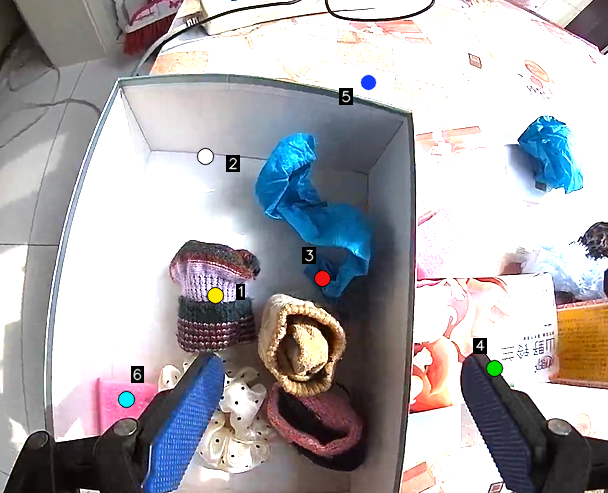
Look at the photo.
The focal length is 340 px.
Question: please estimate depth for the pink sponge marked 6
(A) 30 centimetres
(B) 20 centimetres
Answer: (B)

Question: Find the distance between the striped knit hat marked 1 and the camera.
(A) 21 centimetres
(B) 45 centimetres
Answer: (A)

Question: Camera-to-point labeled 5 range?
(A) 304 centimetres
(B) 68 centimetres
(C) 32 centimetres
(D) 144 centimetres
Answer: (C)

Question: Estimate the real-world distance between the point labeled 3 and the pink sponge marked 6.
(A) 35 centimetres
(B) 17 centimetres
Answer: (B)

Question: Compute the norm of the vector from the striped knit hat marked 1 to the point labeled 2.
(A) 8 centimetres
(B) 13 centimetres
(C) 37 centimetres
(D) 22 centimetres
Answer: (B)

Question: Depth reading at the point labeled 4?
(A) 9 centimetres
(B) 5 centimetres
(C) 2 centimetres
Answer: (A)

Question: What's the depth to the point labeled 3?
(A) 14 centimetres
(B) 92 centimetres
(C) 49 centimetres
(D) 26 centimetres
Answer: (D)

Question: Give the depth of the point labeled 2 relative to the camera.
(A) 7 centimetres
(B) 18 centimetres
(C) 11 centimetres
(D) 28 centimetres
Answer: (D)

